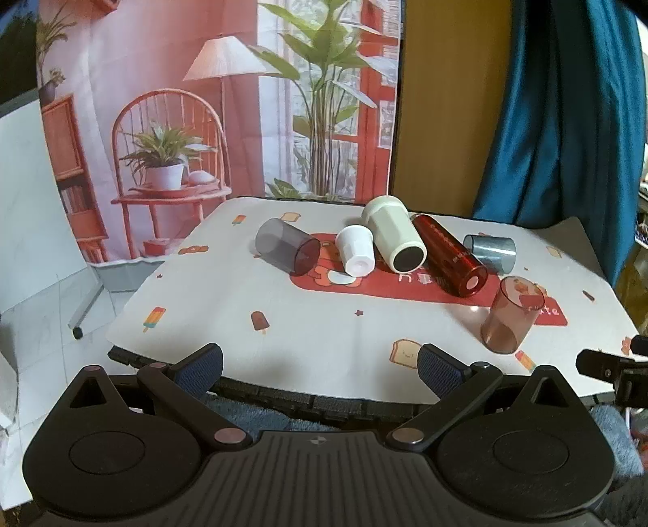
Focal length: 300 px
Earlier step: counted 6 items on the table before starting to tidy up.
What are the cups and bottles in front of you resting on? They are on a table covered with a cream cloth printed with little food pictures.
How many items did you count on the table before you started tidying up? I counted 6 items on the table before starting to tidy up.
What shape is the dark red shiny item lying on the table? Long cylinder
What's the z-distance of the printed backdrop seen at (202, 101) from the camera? I'd say 70.2 centimeters.
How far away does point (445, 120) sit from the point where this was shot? Maybe 64.9 centimeters.
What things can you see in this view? Cups, bottles, a table, a blue curtain, a printed backdrop, gripper parts
